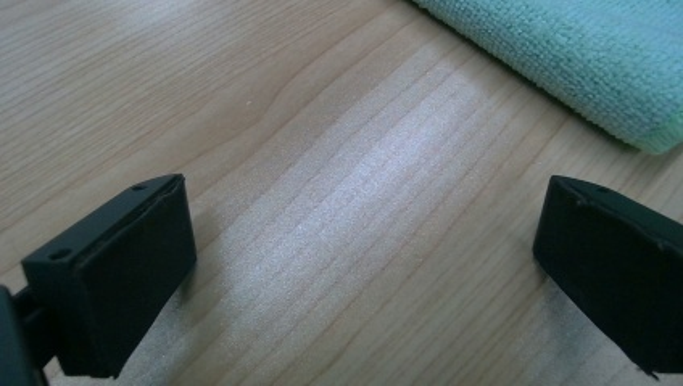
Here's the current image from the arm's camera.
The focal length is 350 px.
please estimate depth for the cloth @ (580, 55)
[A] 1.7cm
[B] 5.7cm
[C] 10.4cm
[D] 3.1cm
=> C
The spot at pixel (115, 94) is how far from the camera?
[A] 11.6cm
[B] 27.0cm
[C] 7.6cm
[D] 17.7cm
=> A
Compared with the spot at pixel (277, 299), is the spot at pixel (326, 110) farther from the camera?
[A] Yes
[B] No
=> A
